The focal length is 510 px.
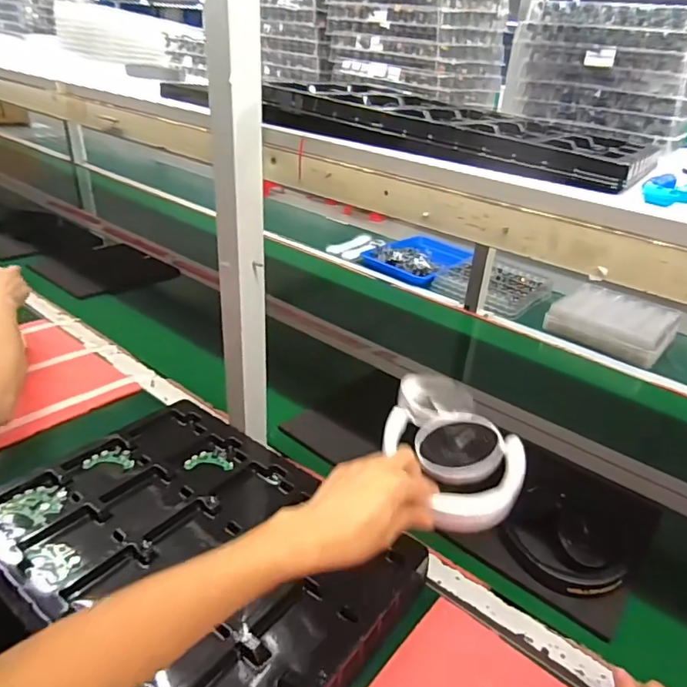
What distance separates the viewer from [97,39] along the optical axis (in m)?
1.470

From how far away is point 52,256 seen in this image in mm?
1427

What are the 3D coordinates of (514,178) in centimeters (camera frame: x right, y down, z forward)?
(15.8, -15.0, 45.4)

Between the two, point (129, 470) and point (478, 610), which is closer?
point (478, 610)

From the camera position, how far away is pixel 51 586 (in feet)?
1.799

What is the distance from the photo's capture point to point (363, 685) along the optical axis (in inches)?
19.64

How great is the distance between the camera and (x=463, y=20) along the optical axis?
874 millimetres

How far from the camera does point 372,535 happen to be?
433mm

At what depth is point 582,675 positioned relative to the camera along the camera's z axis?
0.510m

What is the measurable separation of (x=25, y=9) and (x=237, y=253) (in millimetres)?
1673

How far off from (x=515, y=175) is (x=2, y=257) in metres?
1.433

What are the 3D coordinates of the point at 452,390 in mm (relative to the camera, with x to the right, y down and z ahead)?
(144, 61, 642)

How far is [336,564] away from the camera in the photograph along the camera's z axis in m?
0.421

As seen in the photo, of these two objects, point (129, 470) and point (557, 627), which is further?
point (129, 470)

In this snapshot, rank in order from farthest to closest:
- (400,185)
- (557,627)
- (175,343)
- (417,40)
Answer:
(175,343) > (417,40) > (557,627) > (400,185)

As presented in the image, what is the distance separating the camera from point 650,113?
714 millimetres

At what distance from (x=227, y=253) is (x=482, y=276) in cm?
76.8

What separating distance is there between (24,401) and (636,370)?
121.7cm

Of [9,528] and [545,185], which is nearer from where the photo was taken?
[545,185]

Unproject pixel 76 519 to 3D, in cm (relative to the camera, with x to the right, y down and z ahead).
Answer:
(-30.6, 20.6, 62.8)

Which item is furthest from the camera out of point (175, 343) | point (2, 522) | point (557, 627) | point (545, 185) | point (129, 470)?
point (175, 343)

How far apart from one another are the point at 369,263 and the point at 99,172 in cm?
163.6

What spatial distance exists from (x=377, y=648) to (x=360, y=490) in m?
0.199
